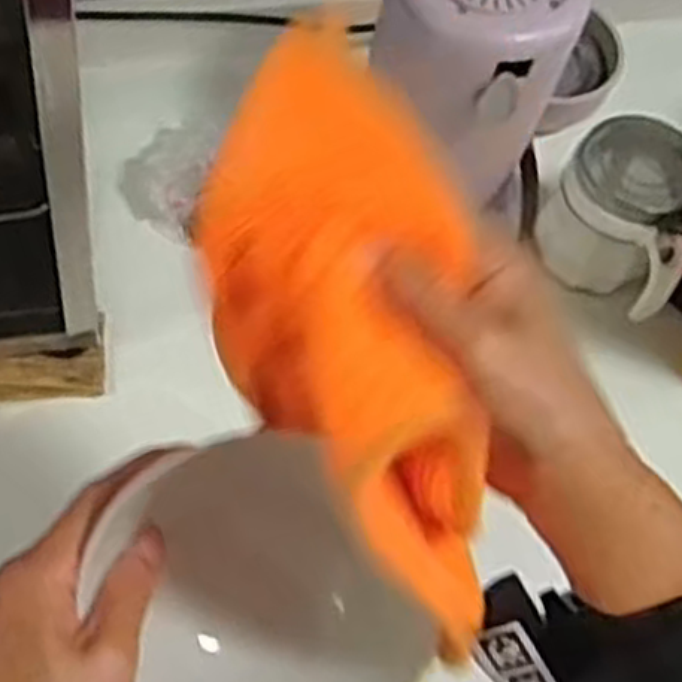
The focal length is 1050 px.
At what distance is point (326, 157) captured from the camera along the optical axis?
0.349m

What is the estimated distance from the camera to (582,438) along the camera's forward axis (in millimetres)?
360

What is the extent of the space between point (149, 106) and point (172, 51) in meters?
0.052

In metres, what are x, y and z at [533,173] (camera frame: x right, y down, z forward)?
(0.135, -0.120, 0.782)

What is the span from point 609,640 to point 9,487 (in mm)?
400

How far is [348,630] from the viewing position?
0.401 meters

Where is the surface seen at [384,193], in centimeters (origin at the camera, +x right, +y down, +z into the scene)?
(1.3, -4.9, 35.4)

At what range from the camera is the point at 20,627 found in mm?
342

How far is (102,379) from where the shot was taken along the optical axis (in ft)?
2.233

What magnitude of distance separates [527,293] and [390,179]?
0.200 ft

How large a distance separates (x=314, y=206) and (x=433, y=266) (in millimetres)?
44

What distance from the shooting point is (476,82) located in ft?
2.110

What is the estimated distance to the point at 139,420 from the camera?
67.4 cm

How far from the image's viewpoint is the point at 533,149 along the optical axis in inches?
30.53

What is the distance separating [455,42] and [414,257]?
1.050 feet

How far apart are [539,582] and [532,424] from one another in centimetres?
8.9

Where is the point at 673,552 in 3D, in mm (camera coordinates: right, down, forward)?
(107, 69, 365)

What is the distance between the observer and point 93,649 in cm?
34.8
